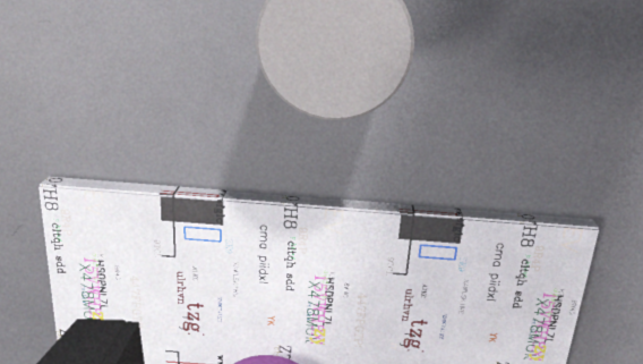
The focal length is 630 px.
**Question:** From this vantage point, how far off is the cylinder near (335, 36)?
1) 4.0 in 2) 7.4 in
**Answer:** 2

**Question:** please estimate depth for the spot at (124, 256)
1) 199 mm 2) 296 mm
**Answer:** 2

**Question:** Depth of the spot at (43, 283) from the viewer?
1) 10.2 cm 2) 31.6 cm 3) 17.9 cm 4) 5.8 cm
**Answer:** 2

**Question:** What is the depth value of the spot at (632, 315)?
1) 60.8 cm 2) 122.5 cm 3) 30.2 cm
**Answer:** 3

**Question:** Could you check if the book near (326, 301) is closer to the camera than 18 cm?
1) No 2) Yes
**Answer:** 1

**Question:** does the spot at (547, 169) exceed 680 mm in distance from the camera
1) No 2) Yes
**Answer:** 1

